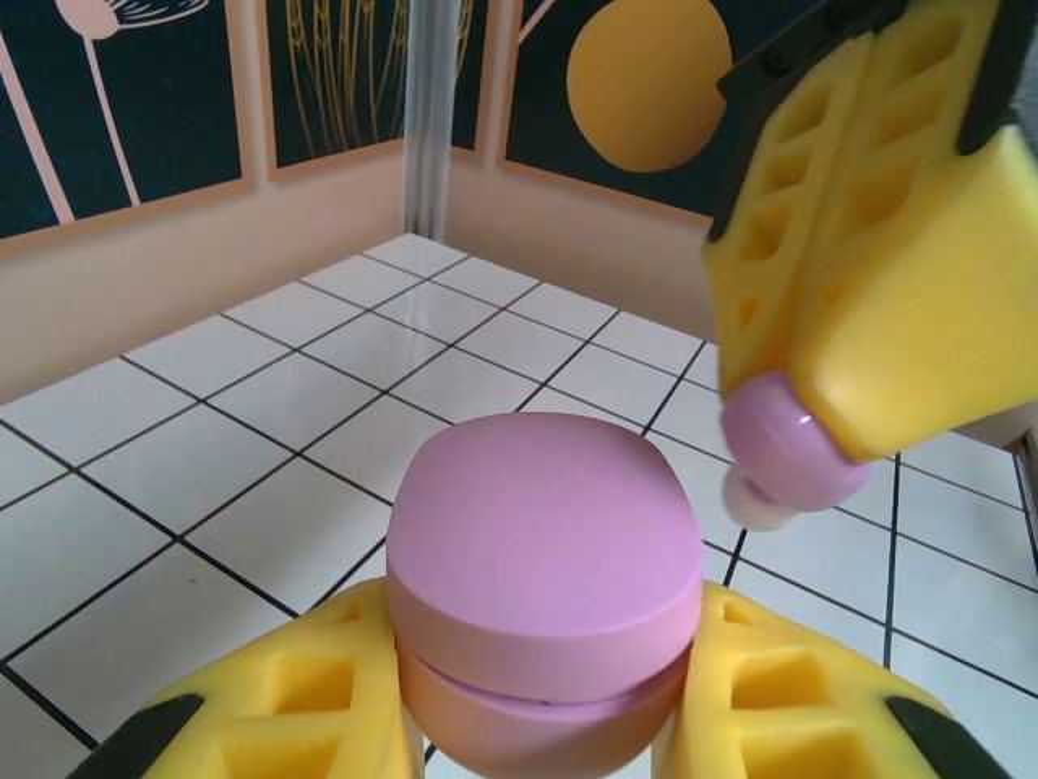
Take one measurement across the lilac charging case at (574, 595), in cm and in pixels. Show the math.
Real span ≈ 3.5 cm
Edge pixels: (386, 595), (701, 595)
Span in the image = 701 − 386 = 315 px
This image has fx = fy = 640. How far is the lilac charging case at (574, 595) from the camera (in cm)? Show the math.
Depth = focal length × real span / span in the image = 640 × 3.5 / 315 = 7.1 cm
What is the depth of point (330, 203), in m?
0.709
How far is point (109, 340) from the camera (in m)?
0.531
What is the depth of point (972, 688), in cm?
37.6
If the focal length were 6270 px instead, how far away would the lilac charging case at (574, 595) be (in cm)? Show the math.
Depth = focal length × real span / span in the image = 6270 × 3.5 / 315 = 69.7 cm
